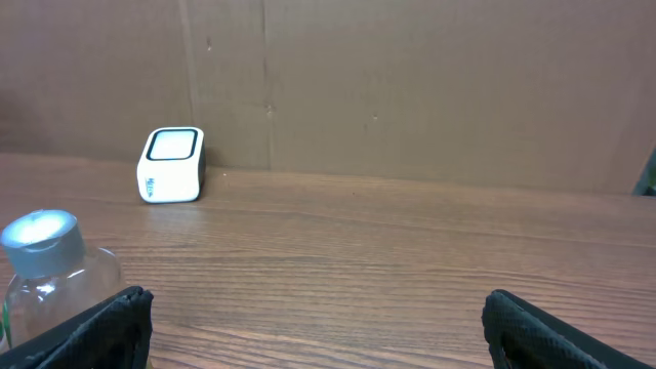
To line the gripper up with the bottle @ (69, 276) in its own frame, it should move 0.14 metres left and 0.05 metres down.
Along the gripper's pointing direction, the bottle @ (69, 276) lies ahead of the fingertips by 0.07 metres.
